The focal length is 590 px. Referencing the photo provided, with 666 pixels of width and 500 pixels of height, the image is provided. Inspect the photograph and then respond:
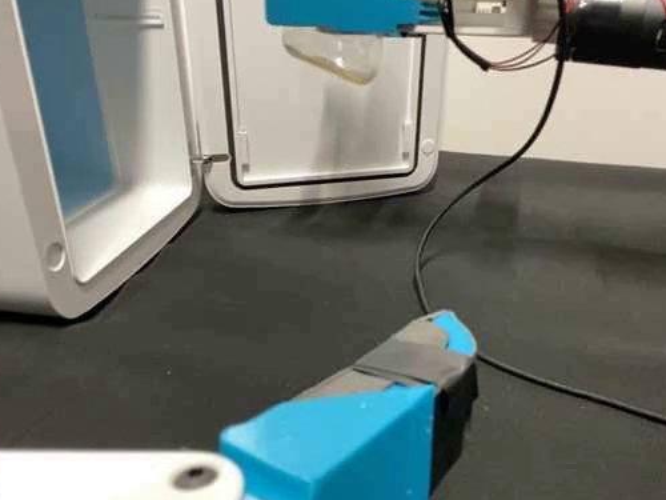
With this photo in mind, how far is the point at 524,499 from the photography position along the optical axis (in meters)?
0.28

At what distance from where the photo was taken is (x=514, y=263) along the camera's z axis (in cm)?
52.2

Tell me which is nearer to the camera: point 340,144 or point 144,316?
point 144,316

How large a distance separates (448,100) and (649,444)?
59.2cm

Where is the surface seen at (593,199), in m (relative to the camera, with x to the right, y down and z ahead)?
(0.298, -0.058, 0.674)

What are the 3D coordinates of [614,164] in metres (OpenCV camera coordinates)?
(0.375, -0.113, 0.787)

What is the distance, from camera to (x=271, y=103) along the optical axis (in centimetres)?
61.6

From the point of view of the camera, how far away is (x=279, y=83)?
61.1 centimetres

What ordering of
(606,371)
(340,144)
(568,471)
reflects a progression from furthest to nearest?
(340,144)
(606,371)
(568,471)

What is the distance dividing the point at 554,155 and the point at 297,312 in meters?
0.52

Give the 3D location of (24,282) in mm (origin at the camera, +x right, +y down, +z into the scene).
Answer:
(-197, 21, 395)

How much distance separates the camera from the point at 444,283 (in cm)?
48.8

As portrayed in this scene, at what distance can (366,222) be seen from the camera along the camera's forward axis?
2.009 ft

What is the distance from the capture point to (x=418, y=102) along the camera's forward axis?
0.66 m

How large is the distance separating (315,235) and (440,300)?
0.17 metres

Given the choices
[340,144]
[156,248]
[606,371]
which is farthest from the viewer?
[340,144]

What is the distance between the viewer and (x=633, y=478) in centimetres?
29.2

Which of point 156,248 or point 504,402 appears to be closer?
point 504,402

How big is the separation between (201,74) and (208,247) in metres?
0.17

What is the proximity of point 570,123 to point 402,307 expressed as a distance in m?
0.47

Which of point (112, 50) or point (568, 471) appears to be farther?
point (112, 50)

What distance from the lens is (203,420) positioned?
1.095ft

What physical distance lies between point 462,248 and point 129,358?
0.31m
